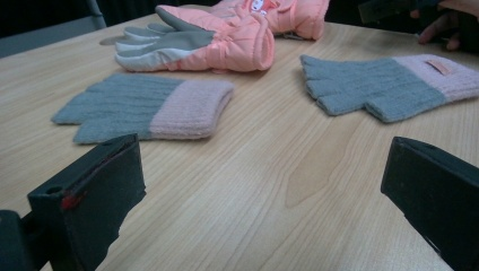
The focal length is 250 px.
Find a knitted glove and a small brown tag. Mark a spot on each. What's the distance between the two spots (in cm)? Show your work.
Knitted glove: at (154, 106), depth ≈ 22.2 cm
Small brown tag: at (437, 64), depth ≈ 25.5 cm
Difference in the image plane ≈ 28.9 cm
Depth difference = 25.5 − 22.2 = 3.3 cm
Distance = √(difference in the image plane² + depth difference²) = √(28.9² + 3.3²) = 29.1 cm
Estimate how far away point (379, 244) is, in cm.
12.7
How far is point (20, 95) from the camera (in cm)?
27.4
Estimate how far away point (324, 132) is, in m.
0.198
